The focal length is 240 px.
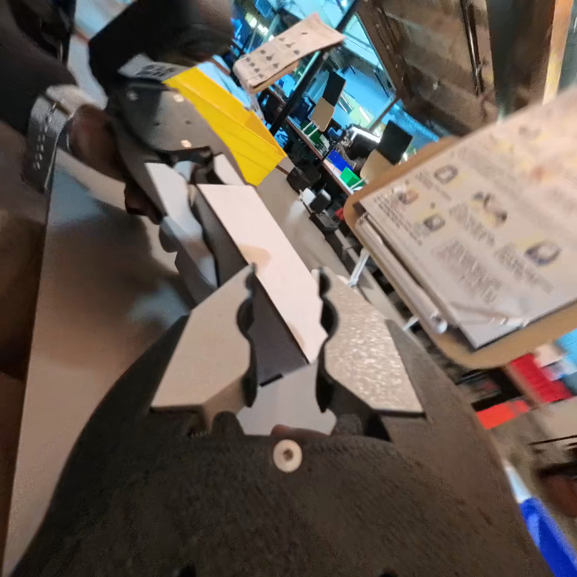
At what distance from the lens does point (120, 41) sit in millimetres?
155

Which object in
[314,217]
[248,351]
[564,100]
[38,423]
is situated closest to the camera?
[248,351]

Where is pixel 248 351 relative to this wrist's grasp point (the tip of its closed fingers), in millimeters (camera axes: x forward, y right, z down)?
(-74, -13, 35)

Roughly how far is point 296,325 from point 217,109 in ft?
1.39

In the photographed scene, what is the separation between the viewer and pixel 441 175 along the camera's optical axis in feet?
1.30

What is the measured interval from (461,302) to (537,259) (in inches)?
4.15

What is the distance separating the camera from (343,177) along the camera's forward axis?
2398 mm

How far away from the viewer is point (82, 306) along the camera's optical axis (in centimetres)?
18.4

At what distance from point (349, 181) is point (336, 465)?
256.1 cm

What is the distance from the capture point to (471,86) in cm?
487.9

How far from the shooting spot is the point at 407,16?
471.1 centimetres

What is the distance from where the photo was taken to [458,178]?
0.39 meters

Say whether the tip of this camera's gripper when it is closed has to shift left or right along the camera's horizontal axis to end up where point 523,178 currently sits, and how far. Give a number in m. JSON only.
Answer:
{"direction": "right", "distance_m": 0.347}

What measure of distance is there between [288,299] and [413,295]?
246mm

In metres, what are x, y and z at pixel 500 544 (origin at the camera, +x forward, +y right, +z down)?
(0.039, 0.034, 0.042)

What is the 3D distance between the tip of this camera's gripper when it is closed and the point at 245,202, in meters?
0.08

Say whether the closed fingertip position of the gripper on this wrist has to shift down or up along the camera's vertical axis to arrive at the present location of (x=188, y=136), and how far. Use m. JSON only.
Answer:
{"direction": "up", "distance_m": 0.113}

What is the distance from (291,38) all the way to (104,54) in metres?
1.34

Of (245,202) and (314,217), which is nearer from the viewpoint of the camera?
(245,202)

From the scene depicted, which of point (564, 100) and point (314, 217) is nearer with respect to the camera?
point (564, 100)

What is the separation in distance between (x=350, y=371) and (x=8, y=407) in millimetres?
255

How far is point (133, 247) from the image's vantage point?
249mm

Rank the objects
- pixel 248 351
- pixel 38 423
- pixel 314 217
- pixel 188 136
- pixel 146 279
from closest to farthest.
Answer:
pixel 248 351, pixel 38 423, pixel 188 136, pixel 146 279, pixel 314 217

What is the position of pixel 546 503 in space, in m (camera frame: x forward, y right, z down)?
(2.678, 2.851, 2.379)

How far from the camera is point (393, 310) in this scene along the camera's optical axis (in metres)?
0.71

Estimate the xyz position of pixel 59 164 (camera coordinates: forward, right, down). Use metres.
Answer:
(0.253, -0.240, -0.130)

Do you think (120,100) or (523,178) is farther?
(523,178)
